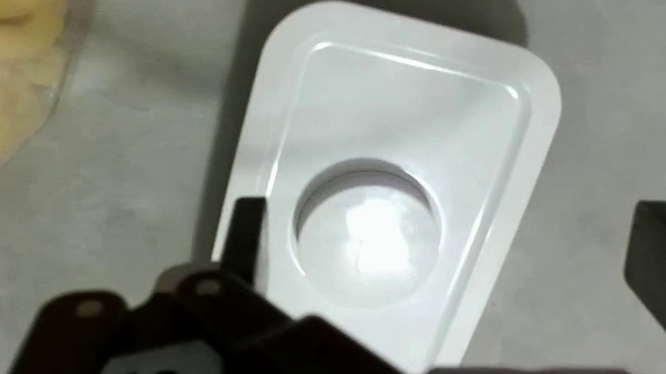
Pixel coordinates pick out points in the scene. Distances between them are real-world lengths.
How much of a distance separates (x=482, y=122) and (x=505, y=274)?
0.247 feet

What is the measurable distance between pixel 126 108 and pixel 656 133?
8.15 inches

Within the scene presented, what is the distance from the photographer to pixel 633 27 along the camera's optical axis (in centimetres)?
24.6

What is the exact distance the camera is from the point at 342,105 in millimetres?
246

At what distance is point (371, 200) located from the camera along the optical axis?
0.795 feet

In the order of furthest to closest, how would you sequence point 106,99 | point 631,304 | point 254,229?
point 631,304 > point 106,99 > point 254,229

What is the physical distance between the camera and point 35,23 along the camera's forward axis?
20.5 centimetres

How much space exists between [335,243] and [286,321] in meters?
0.141

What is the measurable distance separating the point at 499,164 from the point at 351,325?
0.302 feet

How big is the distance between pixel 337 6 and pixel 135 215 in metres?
0.124

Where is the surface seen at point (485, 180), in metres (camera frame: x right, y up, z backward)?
(0.059, 0.003, -0.261)

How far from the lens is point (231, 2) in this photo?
0.238m

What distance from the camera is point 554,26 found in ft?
0.802

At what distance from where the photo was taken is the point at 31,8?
0.197m

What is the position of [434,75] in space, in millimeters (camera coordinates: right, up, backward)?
(38, 42, -246)

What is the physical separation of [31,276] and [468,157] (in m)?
0.187

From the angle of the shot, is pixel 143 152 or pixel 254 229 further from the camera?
pixel 143 152

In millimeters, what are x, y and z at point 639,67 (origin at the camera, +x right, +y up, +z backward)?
(117, 46, -252)

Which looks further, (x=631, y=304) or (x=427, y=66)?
(x=631, y=304)

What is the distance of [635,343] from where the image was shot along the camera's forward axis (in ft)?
1.006

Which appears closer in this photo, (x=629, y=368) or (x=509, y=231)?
(x=509, y=231)

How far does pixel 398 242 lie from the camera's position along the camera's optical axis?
0.827 ft

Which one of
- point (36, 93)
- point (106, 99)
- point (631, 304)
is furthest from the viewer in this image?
point (631, 304)
